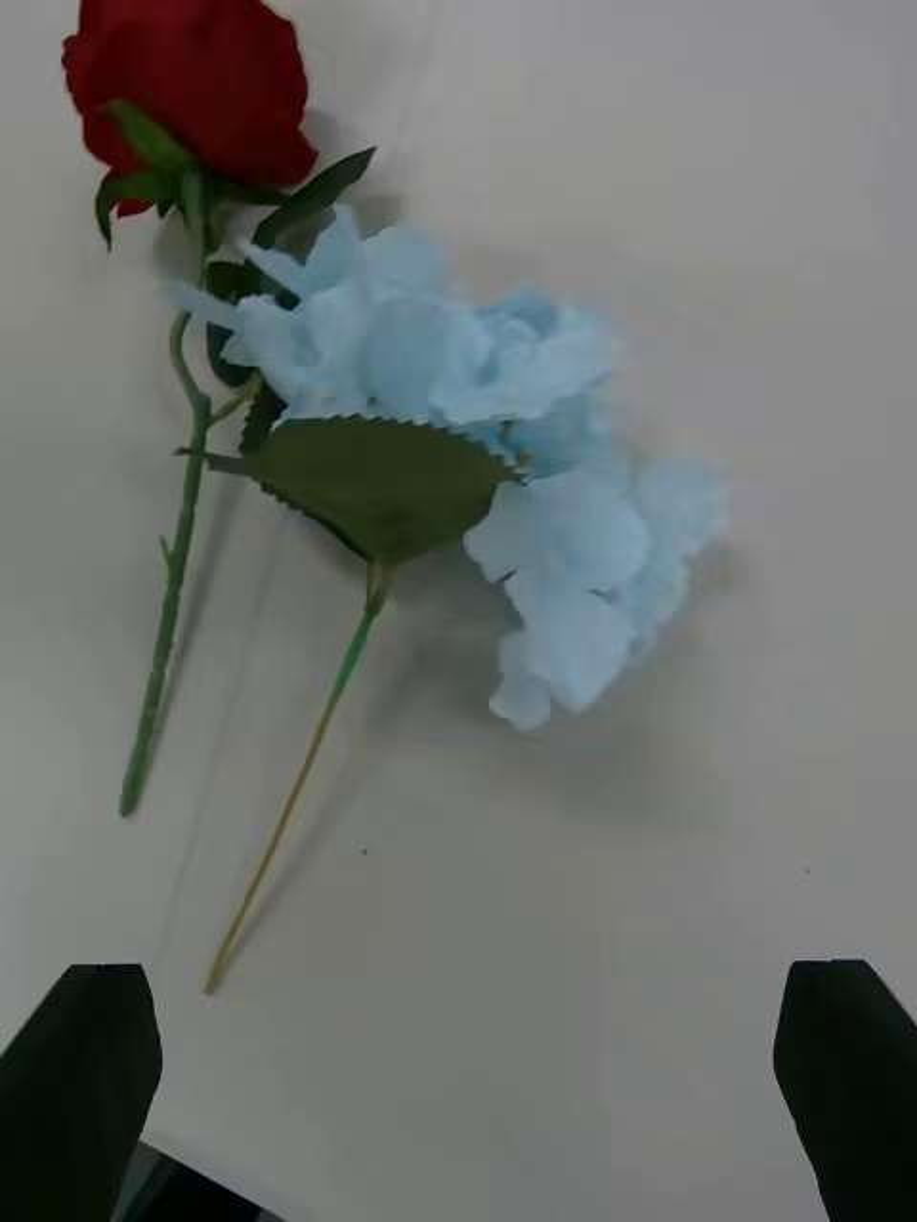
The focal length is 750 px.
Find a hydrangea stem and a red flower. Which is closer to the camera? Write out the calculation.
Hydrangea stem: pixel (377, 587), depth: about 28.3 cm
Red flower: pixel (239, 90), depth: about 25.4 cm
Comparison: 25.4 < 28.3
Closer: red flower
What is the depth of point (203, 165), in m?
0.27
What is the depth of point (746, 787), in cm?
25.7
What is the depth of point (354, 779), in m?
0.29
